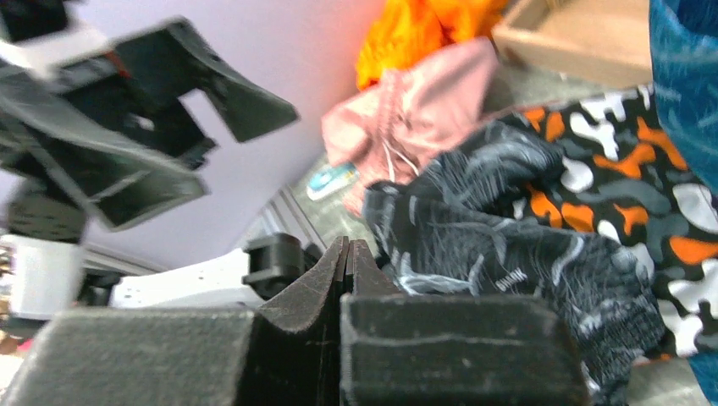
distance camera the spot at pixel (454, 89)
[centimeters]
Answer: 50.8 cm
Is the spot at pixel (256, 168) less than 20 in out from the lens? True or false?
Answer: False
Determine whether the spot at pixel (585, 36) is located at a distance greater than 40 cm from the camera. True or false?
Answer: True
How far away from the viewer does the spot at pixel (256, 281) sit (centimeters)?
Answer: 47.1 cm
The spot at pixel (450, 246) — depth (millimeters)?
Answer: 318 mm
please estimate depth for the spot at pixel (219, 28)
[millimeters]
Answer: 599 mm
